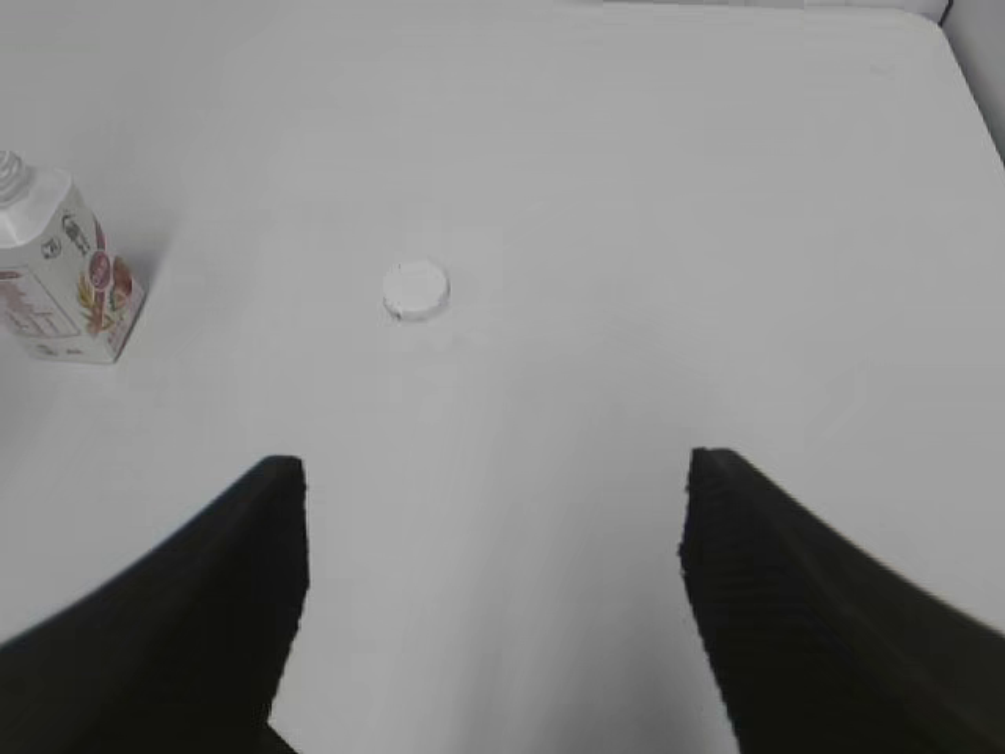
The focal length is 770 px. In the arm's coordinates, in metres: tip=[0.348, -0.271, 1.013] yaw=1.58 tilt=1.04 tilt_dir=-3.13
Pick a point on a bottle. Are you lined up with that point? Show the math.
Bottle: pixel (71, 297)
Going straight down, the gripper lands at: (498, 745)
Offset right in the picture ≈ -0.202 m
Offset up in the picture ≈ 0.193 m
Picture right, in the arm's axes = (cos(yaw), sin(yaw)) = (cos(1.58), sin(1.58)) = (-0.009, 1.000)
Picture up, in the arm's axes = (-sin(yaw), cos(yaw)) = (-1.000, -0.009)
Move = offset right * picture right + offset up * picture up = -0.202 * (-0.009, 1.000) + 0.193 * (-1.000, -0.009) = (-0.191, -0.204) m
Target = tip + move = (0.348, -0.271) + (-0.191, -0.204) = (0.157, -0.475) m
Distance to move = sqrt((-0.191)^2 + (-0.204)^2) = 0.279 m
Lined up (within 0.02 m)? 0.279 >= 0.02, so no
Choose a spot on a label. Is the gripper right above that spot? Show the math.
Label: pixel (33, 314)
Going straight down, the gripper lands at: (498, 745)
Offset right in the picture ≈ -0.223 m
Offset up in the picture ≈ 0.189 m
Picture right, in the arm's axes = (cos(yaw), sin(yaw)) = (cos(1.58), sin(1.58)) = (-0.009, 1.000)
Picture up, in the arm's axes = (-sin(yaw), cos(yaw)) = (-1.000, -0.009)
Move = offset right * picture right + offset up * picture up = -0.223 * (-0.009, 1.000) + 0.189 * (-1.000, -0.009) = (-0.187, -0.225) m
Target = tip + move = (0.348, -0.271) + (-0.187, -0.225) = (0.161, -0.496) m
Distance to move = sqrt((-0.187)^2 + (-0.225)^2) = 0.293 m
Lined up (within 0.02 m)? 0.293 >= 0.02, so no
